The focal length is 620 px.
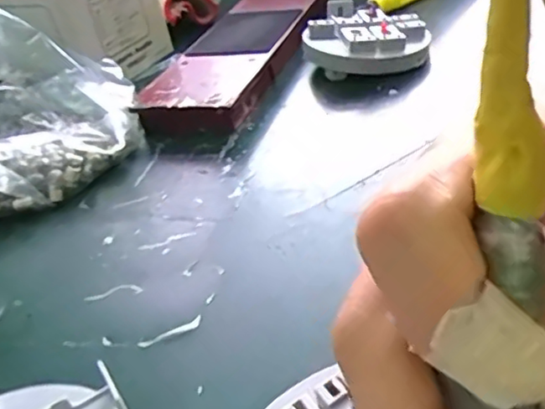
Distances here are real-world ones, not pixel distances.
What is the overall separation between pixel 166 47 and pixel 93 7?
0.10 meters

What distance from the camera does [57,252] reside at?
36.9 cm

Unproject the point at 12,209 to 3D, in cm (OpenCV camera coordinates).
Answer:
(-16.0, 0.2, 40.2)

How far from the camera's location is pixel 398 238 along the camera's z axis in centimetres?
12.0

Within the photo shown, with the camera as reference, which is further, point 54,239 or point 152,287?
point 54,239

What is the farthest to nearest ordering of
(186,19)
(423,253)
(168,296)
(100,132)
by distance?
(186,19)
(100,132)
(168,296)
(423,253)

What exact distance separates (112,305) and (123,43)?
311 millimetres

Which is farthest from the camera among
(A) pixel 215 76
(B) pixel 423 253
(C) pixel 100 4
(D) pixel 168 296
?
(C) pixel 100 4

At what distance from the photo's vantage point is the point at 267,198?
0.36 meters

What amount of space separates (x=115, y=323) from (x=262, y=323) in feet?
0.24

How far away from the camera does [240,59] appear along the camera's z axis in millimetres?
493

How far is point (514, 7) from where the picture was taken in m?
0.11

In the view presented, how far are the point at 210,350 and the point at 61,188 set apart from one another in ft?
0.52

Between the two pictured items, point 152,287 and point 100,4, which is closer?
point 152,287

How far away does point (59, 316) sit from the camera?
319mm

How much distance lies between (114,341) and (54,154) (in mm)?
168

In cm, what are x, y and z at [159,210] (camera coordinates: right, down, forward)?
(-6.7, 0.3, 38.3)

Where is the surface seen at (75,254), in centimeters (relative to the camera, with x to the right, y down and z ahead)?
(-11.0, 2.7, 36.3)

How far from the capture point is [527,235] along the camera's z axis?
12.1 cm

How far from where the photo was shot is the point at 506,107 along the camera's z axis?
0.376ft

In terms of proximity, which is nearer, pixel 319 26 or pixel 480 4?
pixel 319 26

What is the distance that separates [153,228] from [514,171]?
0.28m

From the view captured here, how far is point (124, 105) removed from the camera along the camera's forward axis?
0.46 meters
